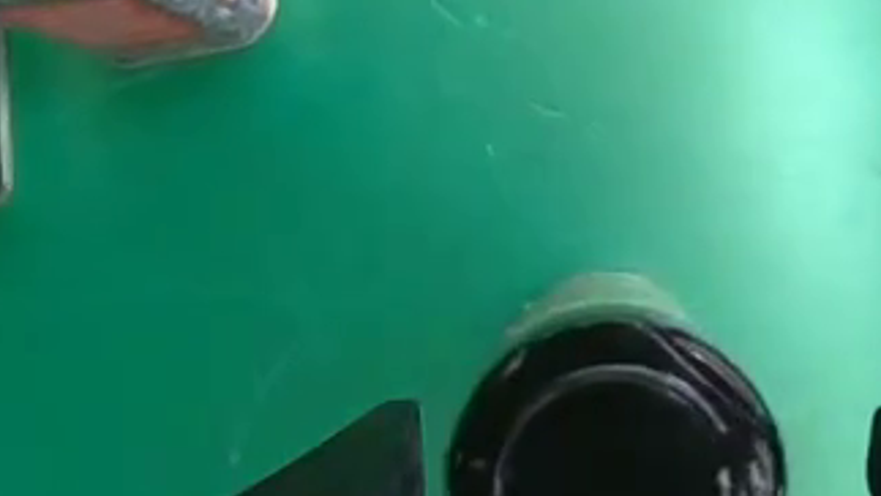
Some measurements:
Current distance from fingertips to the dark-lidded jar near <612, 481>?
8 mm
